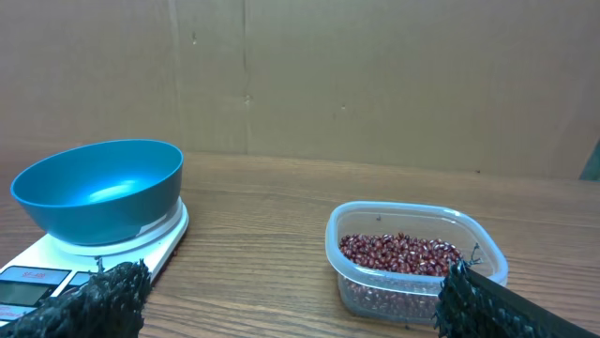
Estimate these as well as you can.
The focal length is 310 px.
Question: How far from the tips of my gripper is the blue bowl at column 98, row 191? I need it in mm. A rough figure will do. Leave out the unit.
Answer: 404

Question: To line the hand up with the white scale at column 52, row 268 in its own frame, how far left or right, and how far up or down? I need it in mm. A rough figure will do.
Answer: left 253 and down 152

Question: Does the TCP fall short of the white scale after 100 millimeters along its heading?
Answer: Yes

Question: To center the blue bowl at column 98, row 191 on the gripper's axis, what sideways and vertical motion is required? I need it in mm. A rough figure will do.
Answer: left 265 and down 123

